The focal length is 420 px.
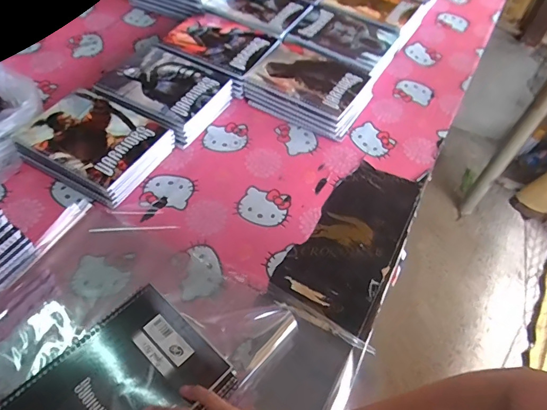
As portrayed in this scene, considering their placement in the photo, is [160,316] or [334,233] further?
[334,233]

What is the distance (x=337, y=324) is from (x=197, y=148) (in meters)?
0.395

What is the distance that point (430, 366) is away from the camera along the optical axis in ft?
4.780

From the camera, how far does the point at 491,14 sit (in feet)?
3.755

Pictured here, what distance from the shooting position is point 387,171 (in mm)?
755

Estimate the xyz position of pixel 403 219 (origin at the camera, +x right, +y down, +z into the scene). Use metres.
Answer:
(0.214, 0.023, 0.685)

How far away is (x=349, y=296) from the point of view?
0.598 m

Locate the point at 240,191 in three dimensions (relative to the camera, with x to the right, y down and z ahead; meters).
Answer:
(-0.055, -0.023, 0.701)

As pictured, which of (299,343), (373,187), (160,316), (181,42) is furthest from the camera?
(181,42)

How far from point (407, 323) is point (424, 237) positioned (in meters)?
0.404

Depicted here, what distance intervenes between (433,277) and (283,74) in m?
1.215

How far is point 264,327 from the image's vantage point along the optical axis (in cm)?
56.0

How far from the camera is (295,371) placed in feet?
1.767

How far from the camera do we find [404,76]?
0.929m

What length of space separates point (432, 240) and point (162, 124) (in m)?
1.404

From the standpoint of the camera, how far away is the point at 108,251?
61.4 centimetres

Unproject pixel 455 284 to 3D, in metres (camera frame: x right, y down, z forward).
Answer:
(0.740, 0.322, 1.690)

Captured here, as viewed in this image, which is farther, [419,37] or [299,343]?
[419,37]

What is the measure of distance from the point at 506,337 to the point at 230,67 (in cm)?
146.5

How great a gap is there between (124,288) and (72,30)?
691 mm

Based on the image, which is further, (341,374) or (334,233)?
(334,233)

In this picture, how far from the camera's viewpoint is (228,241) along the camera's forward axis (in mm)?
640

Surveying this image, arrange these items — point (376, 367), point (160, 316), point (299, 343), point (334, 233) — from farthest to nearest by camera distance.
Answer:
point (376, 367) → point (334, 233) → point (299, 343) → point (160, 316)
